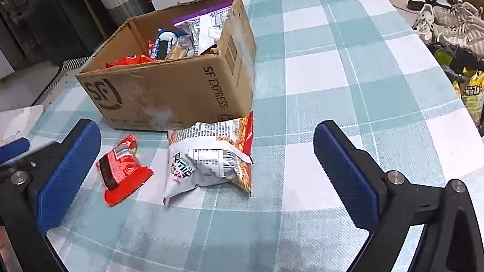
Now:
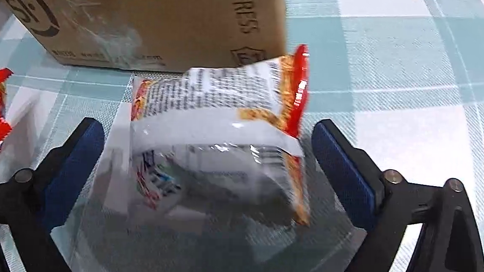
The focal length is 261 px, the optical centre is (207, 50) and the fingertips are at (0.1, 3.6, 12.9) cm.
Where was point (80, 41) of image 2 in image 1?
[135, 114]
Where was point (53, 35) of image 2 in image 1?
[116, 109]
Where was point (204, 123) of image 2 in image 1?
[201, 142]
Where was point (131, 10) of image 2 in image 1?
[168, 97]
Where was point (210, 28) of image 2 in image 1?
[205, 106]
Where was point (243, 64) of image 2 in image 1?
[221, 121]
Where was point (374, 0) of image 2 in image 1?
[310, 82]
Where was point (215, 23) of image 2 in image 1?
[207, 104]
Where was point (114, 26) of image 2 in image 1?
[159, 106]
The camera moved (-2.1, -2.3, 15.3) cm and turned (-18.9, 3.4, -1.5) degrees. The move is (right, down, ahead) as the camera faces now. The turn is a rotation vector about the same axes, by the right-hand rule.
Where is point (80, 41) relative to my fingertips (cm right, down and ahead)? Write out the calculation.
Match in image 1: (135, 114)
Lens distortion: too large to triangulate
Depth ≈ 18.7 cm
Right of the camera ≈ -10.0 cm
Down from the camera ≈ -0.7 cm
From the fingertips = (right, down, depth) - fingertips = (-10.0, -0.7, 18.7) - (0.1, 3.6, 12.9) = (-10.1, -4.3, 5.8) cm
Would the fingertips close on that exact spot? no
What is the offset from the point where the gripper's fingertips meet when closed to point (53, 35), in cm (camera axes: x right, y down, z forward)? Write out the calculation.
Match in image 1: (116, 109)
Lens distortion: too large to triangulate
Depth ≈ 19.3 cm
Right of the camera ≈ -13.0 cm
Down from the camera ≈ -1.3 cm
From the fingertips = (right, down, depth) - fingertips = (-13.0, -1.3, 19.3) - (0.1, 3.6, 12.9) = (-13.1, -4.9, 6.4) cm
Would the fingertips close on that exact spot? no
